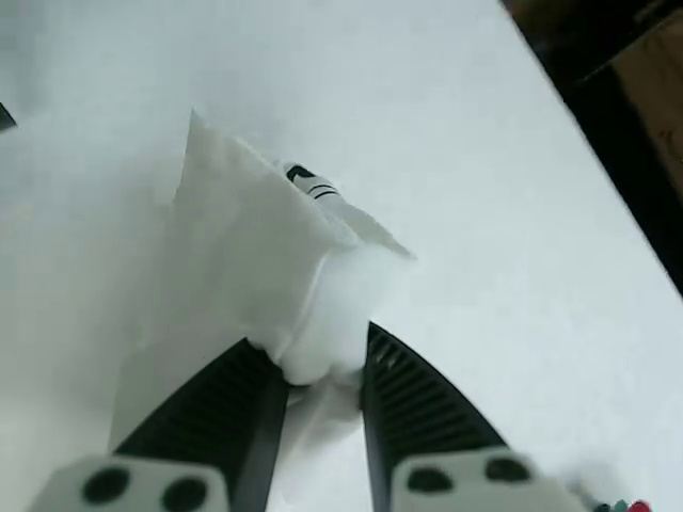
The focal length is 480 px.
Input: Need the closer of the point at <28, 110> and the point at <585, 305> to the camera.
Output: the point at <28, 110>
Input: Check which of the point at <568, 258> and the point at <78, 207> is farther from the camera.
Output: the point at <568, 258>
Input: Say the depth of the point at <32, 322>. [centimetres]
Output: 28.4cm
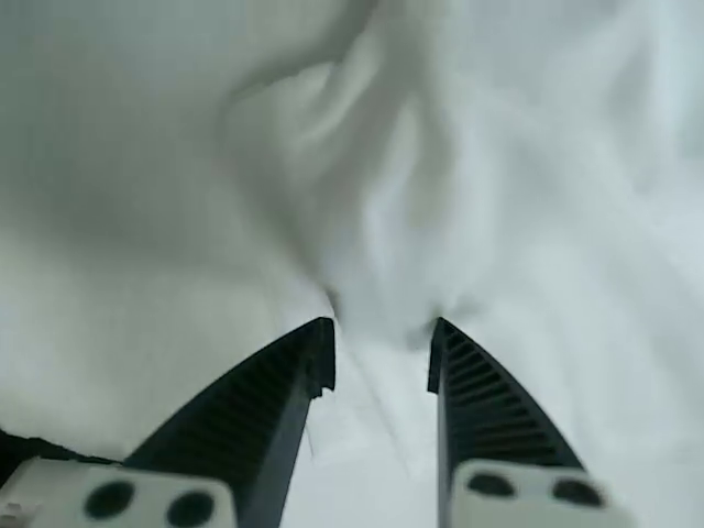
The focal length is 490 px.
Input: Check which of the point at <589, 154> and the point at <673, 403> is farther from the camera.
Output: the point at <673, 403>
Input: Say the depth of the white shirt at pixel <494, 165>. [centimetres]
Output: 11.8cm
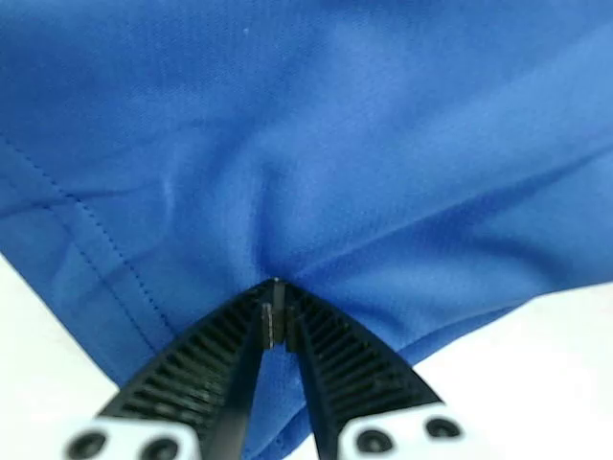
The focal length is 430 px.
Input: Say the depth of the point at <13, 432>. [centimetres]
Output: 14.3cm
